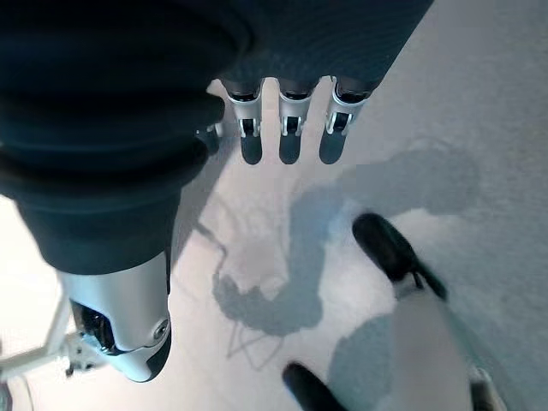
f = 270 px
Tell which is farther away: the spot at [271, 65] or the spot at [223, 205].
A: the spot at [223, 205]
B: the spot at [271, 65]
A
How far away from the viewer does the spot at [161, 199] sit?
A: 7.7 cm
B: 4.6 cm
A
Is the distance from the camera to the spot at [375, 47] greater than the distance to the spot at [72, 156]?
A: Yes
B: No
A
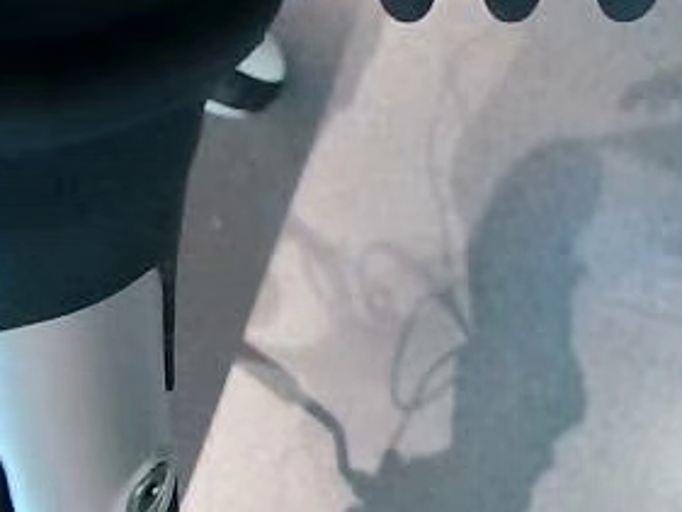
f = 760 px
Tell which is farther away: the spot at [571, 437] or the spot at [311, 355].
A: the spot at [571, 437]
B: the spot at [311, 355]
B
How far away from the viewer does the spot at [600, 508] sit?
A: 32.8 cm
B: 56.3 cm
B
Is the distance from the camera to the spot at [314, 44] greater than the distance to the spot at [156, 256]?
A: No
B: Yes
B
